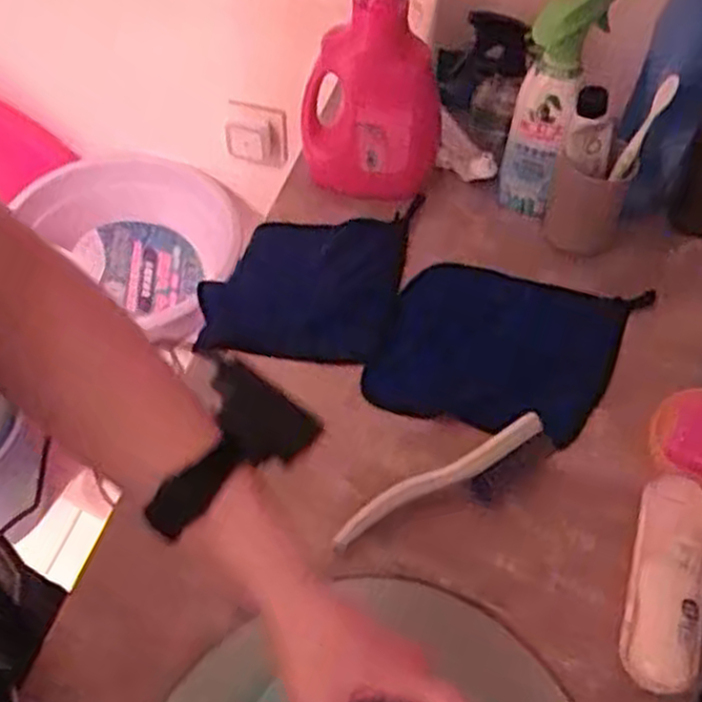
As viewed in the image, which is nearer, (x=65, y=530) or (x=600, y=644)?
(x=600, y=644)

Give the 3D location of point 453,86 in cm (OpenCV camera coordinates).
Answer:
(12.7, -32.7, 102.9)

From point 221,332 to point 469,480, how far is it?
27.3 centimetres

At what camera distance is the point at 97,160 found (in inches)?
52.21

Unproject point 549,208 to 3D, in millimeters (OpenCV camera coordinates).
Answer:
(204, -147, 855)

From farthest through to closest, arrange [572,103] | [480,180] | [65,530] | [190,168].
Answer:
[65,530], [190,168], [480,180], [572,103]

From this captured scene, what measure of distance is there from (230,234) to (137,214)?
0.531 ft

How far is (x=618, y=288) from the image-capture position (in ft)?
2.777

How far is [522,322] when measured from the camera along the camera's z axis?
2.574ft

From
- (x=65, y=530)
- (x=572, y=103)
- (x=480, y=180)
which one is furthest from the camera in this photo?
(x=65, y=530)

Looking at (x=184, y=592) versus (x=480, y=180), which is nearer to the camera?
(x=184, y=592)

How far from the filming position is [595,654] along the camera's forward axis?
60.4 cm

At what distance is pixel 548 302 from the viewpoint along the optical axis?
2.627ft

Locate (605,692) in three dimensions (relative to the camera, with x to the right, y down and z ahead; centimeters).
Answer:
(18.3, 24.5, 59.0)

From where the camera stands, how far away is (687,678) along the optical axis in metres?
0.571

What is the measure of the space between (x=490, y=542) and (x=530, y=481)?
64 millimetres

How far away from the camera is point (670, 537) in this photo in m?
0.633

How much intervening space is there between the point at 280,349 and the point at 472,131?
0.388 m

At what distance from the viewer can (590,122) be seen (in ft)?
2.563

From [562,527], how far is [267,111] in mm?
769

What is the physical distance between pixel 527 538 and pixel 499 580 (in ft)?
0.133

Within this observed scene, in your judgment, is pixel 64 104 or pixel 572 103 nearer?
pixel 572 103

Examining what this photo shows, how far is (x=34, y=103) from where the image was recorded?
131.4 cm
